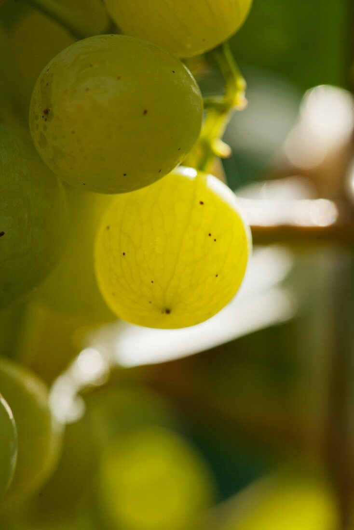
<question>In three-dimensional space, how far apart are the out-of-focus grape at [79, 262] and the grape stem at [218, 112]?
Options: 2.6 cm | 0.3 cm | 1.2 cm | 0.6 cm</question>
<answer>2.6 cm</answer>
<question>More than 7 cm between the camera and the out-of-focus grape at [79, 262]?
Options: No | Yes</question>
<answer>Yes</answer>
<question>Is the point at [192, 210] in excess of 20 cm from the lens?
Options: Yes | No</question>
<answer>No</answer>
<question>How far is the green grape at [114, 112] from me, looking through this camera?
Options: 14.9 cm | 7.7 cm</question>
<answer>7.7 cm</answer>
